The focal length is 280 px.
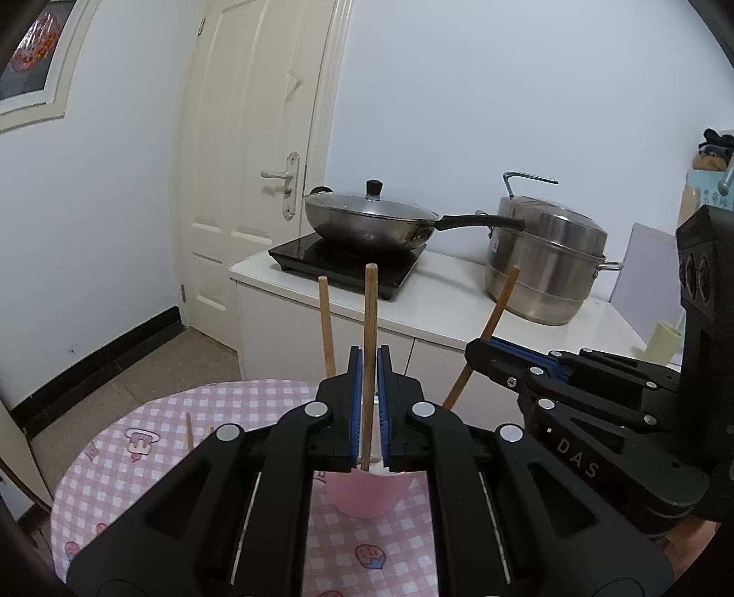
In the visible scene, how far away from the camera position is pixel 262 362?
60.3 cm

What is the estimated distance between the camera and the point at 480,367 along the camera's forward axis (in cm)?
14.0

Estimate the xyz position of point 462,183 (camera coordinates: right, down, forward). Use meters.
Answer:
(0.283, -0.305, 0.795)

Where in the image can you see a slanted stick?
(500, 303)

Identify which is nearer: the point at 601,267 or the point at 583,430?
the point at 583,430

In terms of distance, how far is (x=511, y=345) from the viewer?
14.0cm

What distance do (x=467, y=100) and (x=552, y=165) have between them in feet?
1.066

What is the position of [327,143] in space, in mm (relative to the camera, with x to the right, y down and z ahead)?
(-143, -477, 882)

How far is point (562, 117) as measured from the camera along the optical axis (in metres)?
0.610

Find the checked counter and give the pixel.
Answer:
(138, 482)

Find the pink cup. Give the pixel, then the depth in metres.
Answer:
(363, 498), 0.187 metres

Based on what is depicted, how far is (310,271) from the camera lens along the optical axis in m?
0.540

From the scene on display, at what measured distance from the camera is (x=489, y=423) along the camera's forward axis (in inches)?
18.07

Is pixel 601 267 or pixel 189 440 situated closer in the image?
pixel 189 440

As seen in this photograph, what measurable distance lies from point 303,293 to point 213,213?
0.954m

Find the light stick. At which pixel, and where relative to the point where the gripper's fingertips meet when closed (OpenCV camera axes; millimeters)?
[370,312], offset (1, -23, -16)

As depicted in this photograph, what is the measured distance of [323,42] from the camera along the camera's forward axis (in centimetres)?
74.0

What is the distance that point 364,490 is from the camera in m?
0.179

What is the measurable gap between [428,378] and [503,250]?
0.303m

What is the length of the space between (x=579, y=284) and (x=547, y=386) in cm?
50.6

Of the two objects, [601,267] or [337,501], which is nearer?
[337,501]
